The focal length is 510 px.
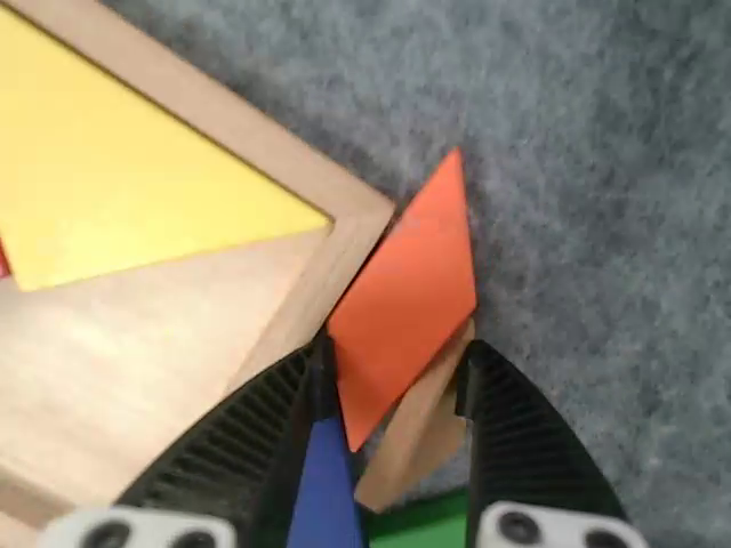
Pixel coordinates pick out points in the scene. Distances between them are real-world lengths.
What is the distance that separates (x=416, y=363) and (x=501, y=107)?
63 millimetres

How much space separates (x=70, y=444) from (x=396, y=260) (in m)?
0.10

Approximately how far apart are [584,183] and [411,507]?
0.314 ft

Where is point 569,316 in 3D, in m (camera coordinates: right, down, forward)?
(0.048, 0.011, 0.130)

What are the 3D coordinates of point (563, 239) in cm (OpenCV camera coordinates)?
(4.5, -0.9, 12.6)

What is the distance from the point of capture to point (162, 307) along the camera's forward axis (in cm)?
12.2

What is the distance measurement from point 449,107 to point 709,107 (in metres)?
0.06

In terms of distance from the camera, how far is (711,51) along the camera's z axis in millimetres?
118

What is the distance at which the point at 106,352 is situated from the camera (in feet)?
0.41

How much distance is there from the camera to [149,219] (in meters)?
0.12

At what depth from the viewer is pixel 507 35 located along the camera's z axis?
116 millimetres

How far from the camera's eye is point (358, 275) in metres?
0.12

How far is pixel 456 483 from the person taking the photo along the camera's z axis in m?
0.14

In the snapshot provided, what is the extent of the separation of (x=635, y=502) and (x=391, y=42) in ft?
0.45

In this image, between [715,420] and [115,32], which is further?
[715,420]

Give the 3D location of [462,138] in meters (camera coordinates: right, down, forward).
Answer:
(0.020, -0.032, 0.120)

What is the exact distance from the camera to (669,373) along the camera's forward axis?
0.440 ft

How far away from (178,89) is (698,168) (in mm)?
120

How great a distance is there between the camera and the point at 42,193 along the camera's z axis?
112mm
